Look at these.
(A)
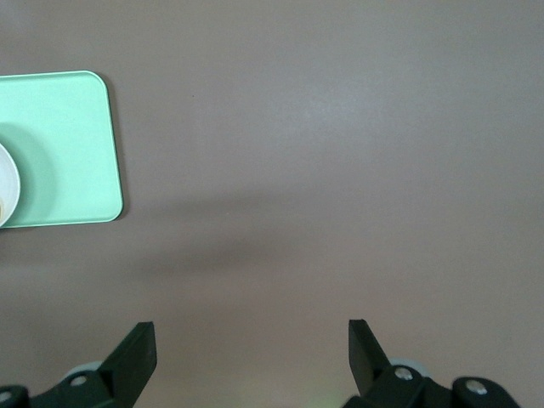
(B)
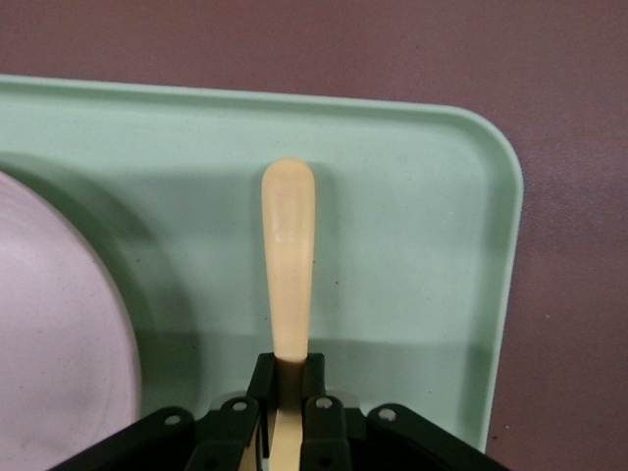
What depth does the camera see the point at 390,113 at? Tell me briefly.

159 mm, roughly.

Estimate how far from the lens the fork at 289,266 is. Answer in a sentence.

It's roughly 146 mm from the lens.

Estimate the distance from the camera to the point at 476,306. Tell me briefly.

167 mm.

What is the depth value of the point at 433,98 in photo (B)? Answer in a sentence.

It's about 161 mm away.

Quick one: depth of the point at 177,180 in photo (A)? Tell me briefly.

Approximately 596 mm.

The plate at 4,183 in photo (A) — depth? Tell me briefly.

595 mm or so.

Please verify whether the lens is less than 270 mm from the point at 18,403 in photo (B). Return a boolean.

true

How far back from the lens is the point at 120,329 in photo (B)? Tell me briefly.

Around 171 mm.

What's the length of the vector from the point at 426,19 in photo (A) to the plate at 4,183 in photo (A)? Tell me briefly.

Around 795 mm.

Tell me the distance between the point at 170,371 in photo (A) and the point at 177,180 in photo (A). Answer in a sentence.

It's about 386 mm.

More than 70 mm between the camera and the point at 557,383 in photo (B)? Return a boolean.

true

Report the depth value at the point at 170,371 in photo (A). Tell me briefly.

About 659 mm from the camera.

